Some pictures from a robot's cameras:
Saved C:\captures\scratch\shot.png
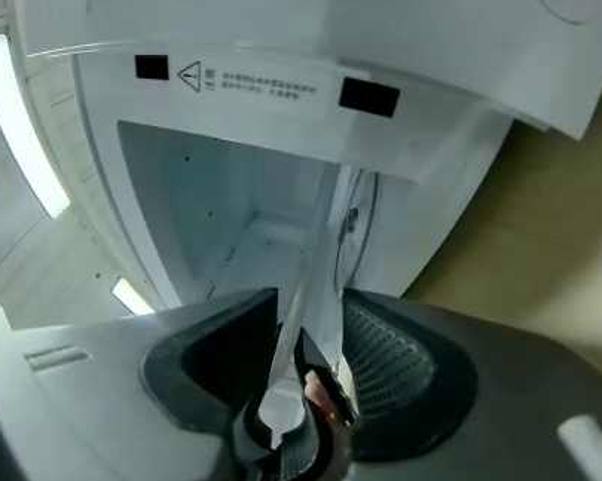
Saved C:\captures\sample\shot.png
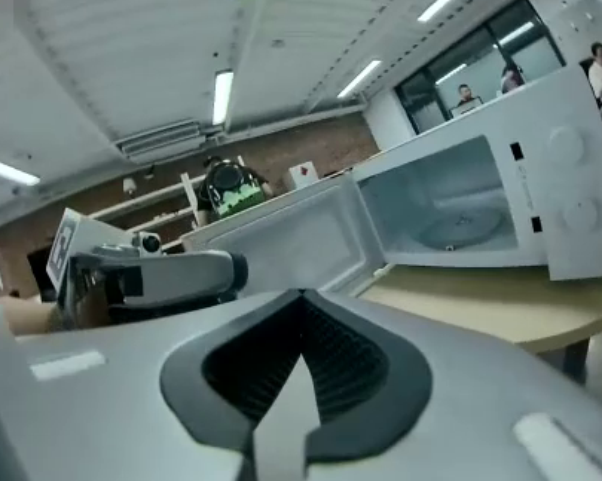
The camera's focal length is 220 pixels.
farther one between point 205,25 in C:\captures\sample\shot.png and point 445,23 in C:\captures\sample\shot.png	point 445,23 in C:\captures\sample\shot.png
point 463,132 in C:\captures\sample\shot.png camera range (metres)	0.266
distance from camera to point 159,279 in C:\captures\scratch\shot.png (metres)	0.250
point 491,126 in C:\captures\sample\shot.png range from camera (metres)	0.223
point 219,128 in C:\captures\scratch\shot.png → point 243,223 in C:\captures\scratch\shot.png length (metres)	0.367
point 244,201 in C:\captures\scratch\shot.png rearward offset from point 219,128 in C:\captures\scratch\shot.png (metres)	0.339
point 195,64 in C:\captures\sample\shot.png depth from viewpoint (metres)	2.128
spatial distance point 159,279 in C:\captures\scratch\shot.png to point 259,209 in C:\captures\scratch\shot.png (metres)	0.284
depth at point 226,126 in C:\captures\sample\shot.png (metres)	3.932
